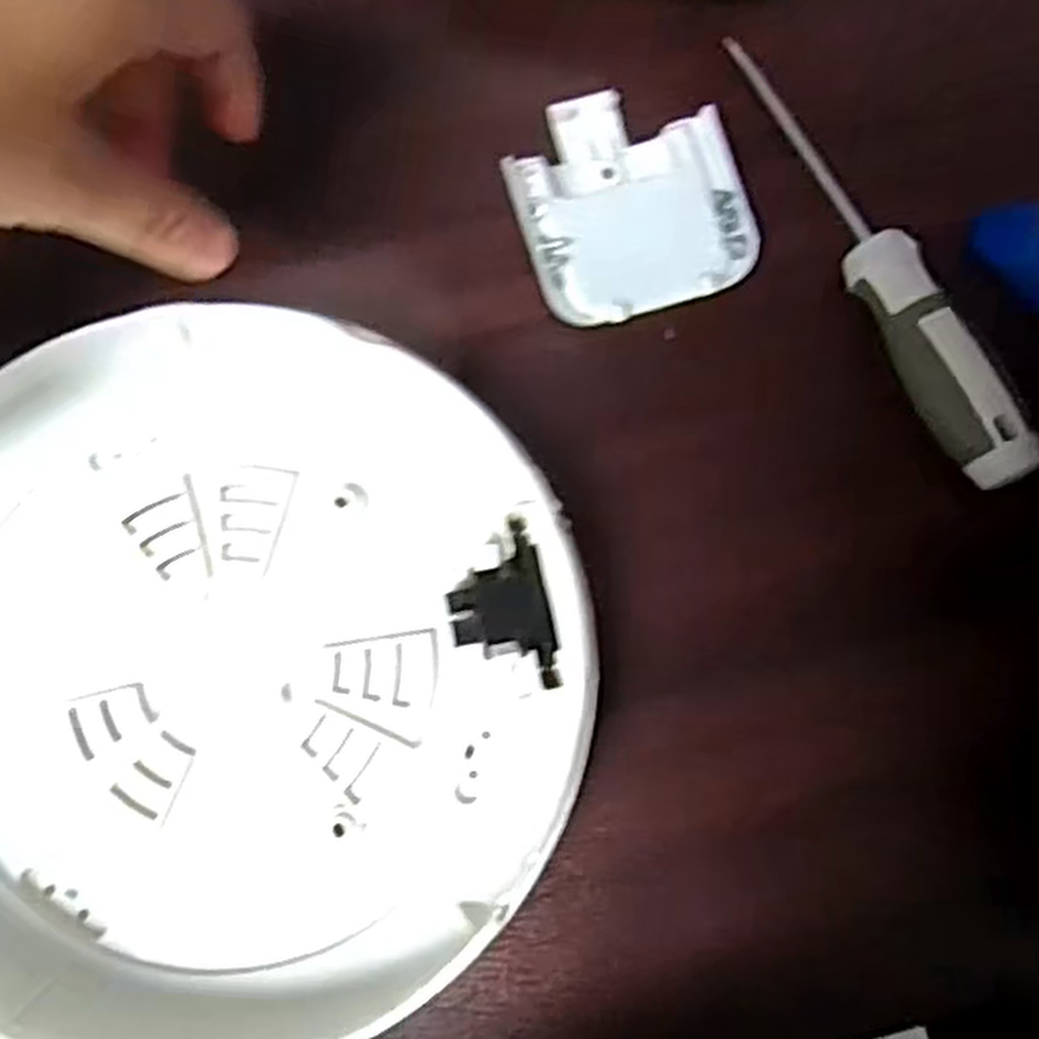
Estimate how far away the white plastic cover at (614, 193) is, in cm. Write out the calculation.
Edges: (594, 92), (666, 309)
Real size ≈ 7.7 cm
Size in pixels = √((666 − 594)² + (309 − 92)²) = 229 px
Focal length ≈ 980 px
Distance = focal length × real size ÷ size in pixels = 980 × 7.7 ÷ 229 = 33.0 cm
